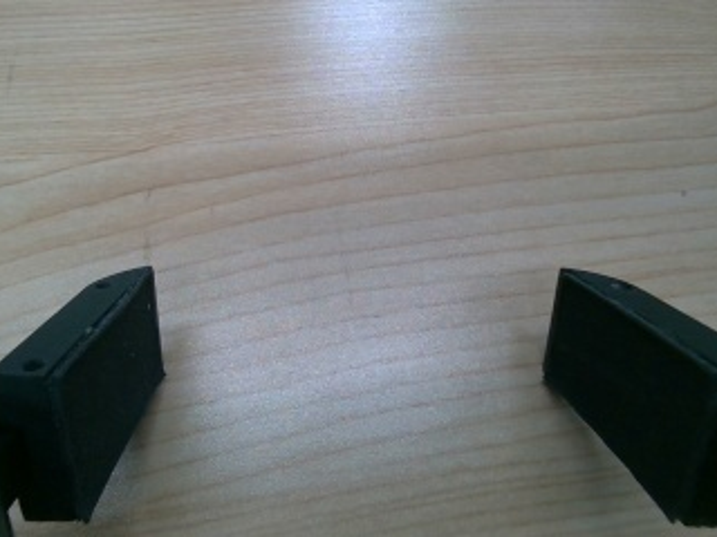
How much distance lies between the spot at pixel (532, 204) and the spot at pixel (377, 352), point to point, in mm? approximately 56mm
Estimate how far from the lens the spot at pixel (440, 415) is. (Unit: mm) approximately 98mm
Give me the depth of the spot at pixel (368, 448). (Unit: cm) approximately 9.4cm
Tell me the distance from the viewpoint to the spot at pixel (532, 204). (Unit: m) approximately 0.125m
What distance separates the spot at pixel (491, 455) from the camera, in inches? approximately 3.8in
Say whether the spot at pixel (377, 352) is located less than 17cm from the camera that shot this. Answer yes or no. yes
